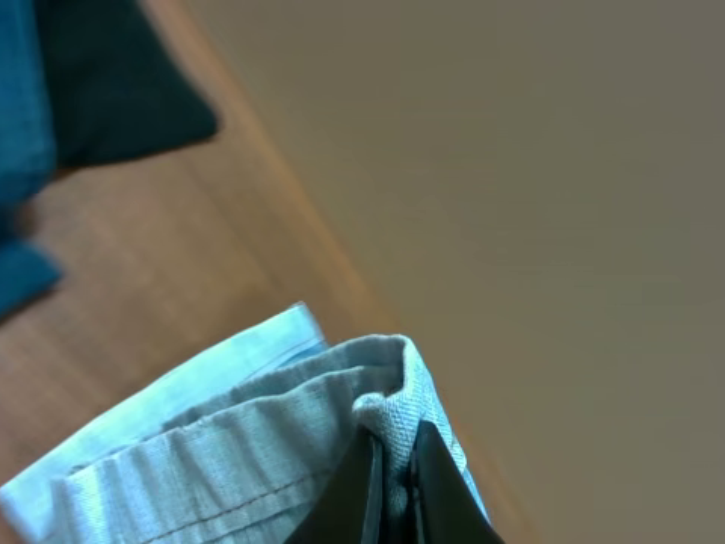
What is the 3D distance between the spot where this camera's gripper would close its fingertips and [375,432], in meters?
0.01

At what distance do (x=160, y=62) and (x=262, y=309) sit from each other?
19.1 cm

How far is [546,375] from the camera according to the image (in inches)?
16.90

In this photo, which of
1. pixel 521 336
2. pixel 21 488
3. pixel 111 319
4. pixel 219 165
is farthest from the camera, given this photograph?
pixel 521 336

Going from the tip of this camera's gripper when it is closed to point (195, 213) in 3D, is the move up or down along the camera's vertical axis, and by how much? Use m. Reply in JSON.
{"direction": "up", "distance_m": 0.074}

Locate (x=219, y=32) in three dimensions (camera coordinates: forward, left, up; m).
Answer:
(0.402, 0.114, 0.192)

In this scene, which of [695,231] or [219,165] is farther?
[219,165]

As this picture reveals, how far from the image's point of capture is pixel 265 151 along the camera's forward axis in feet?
1.41

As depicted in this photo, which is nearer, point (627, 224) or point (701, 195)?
point (701, 195)

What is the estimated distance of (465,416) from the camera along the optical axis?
1.612 ft

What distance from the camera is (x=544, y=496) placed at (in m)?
0.50

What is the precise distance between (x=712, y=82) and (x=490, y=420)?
343 mm

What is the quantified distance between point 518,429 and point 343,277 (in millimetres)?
229

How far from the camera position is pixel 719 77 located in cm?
27.4

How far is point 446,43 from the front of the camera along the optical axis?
1.096 ft

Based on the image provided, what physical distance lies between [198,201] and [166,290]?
77 millimetres

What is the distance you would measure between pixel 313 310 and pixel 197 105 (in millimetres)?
178

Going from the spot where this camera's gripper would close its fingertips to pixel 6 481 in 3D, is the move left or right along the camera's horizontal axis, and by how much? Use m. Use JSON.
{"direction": "left", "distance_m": 0.154}

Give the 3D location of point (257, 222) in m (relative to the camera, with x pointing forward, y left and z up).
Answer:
(0.389, 0.081, 0.038)

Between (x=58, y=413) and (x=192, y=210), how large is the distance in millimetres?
154

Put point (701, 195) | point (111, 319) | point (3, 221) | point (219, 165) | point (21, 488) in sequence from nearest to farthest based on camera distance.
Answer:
point (21, 488) → point (3, 221) → point (111, 319) → point (701, 195) → point (219, 165)

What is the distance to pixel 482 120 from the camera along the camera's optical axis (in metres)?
0.35

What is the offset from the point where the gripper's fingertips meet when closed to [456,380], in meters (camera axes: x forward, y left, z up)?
(0.379, -0.086, -0.072)

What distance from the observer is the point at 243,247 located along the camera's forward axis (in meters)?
0.37

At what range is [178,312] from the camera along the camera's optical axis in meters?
0.31

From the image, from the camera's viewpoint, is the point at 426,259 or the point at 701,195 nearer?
the point at 701,195

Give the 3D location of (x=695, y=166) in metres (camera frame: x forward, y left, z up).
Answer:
(0.302, -0.217, 0.069)
